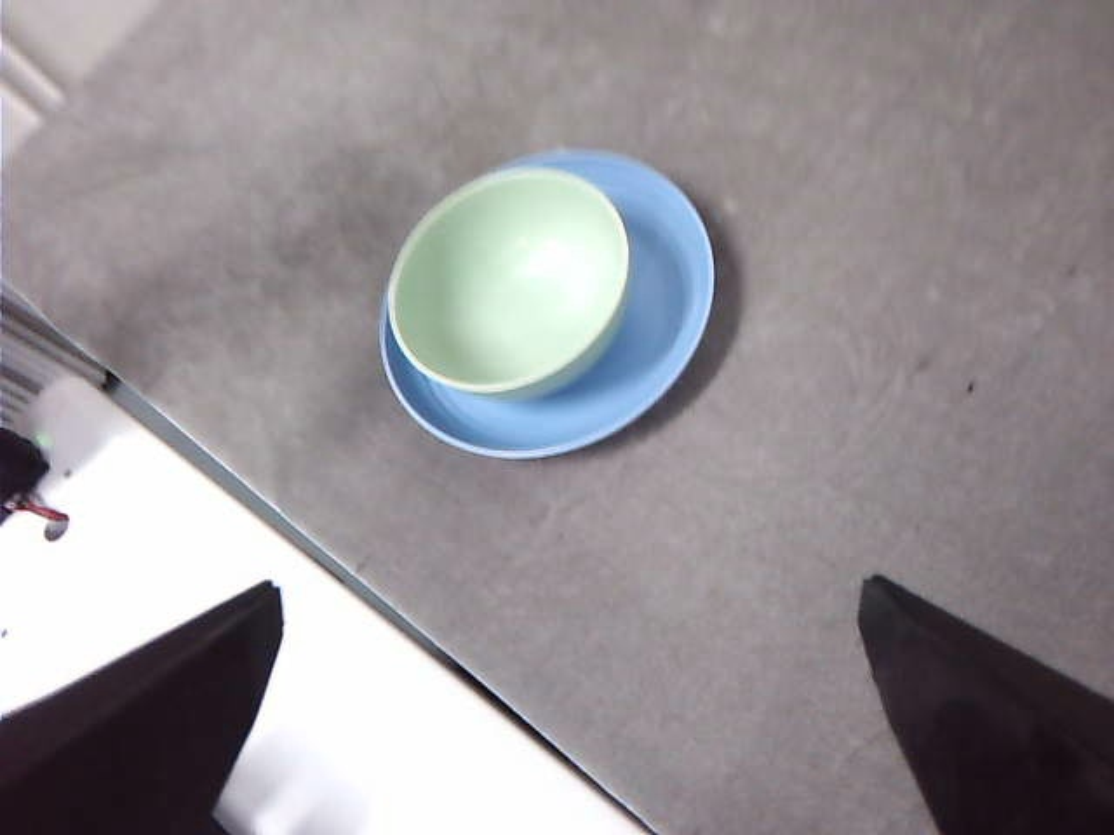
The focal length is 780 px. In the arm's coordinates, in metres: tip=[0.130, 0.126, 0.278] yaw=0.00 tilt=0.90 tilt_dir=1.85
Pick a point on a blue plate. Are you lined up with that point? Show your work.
Blue plate: at (658, 334)
Going straight down, the gripper lands at: (760, 748)
Offset right in the image ≈ -0.033 m
Offset up in the image ≈ 0.212 m
Image right, in the arm's axes = (cos(yaw), sin(yaw)) = (cos(0.00), sin(0.00)) = (1.000, 0.000)
Image up, in the arm's axes = (-sin(yaw), cos(yaw)) = (0.000, 1.000)
Move = offset right × image right + offset up × image up = -0.033 × (1.000, 0.000) + 0.212 × (0.000, 1.000) = (-0.033, 0.212) m
Goal = tip + move = (0.130, 0.126) + (-0.033, 0.212) = (0.097, 0.338) m
Distance to move = √((-0.033)² + 0.212²) = 0.215 m
Lined up (within 0.02 m)? 0.215 ≥ 0.02, so no
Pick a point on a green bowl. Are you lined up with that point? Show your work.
Green bowl: at (509, 277)
Going straight down, the gripper lands at: (760, 748)
Offset right in the image ≈ -0.122 m
Offset up in the image ≈ 0.264 m
Image right, in the arm's axes = (cos(yaw), sin(yaw)) = (cos(0.00), sin(0.00)) = (1.000, 0.000)
Image up, in the arm's axes = (-sin(yaw), cos(yaw)) = (0.000, 1.000)
Move = offset right × image right + offset up × image up = -0.122 × (1.000, 0.000) + 0.264 × (0.000, 1.000) = (-0.122, 0.264) m
Goal = tip + move = (0.130, 0.126) + (-0.122, 0.264) = (0.008, 0.390) m
Distance to move = √((-0.122)² + 0.264²) = 0.291 m
Lined up (within 0.02 m)? 0.291 ≥ 0.02, so no
